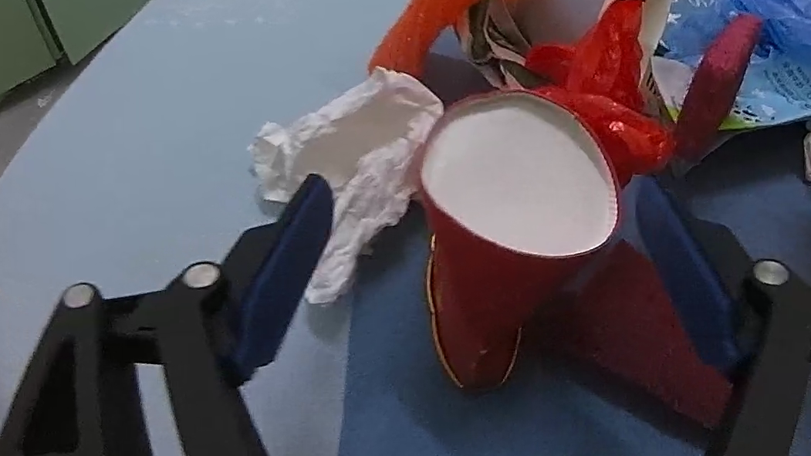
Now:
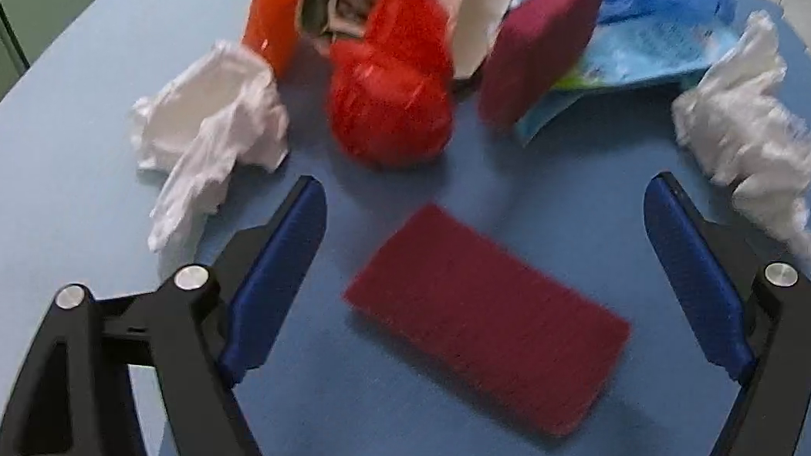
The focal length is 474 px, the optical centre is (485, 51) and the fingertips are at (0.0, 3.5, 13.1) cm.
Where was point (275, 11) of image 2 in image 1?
[431, 35]
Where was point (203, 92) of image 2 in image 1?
[363, 126]
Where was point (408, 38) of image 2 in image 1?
[624, 86]
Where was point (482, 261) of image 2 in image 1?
[677, 294]
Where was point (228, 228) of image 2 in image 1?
[392, 274]
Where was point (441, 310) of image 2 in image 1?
[646, 341]
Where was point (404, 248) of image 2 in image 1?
[609, 285]
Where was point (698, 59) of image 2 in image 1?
out of view
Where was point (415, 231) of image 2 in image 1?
[614, 269]
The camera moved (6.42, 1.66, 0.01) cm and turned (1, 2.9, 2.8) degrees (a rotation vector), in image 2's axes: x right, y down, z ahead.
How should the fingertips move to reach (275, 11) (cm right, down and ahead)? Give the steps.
In image 1: (431, 35)
Lens distortion: too large to triangulate
Depth ≈ 20.2 cm
Right of the camera ≈ -9.7 cm
Down from the camera ≈ -1.8 cm
From the fingertips = (right, down, depth) - fingertips = (-9.7, -1.8, 20.2) - (0.0, 3.5, 13.1) = (-9.7, -5.3, 7.1) cm
Is that point where the fingertips would close? no
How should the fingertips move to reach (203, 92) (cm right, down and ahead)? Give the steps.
In image 1: (363, 126)
Lens distortion: too large to triangulate
Depth ≈ 17.1 cm
Right of the camera ≈ -11.7 cm
Down from the camera ≈ 1.7 cm
From the fingertips = (right, down, depth) - fingertips = (-11.7, 1.7, 17.1) - (0.0, 3.5, 13.1) = (-11.7, -1.8, 4.0) cm
Is that point where the fingertips would close? no
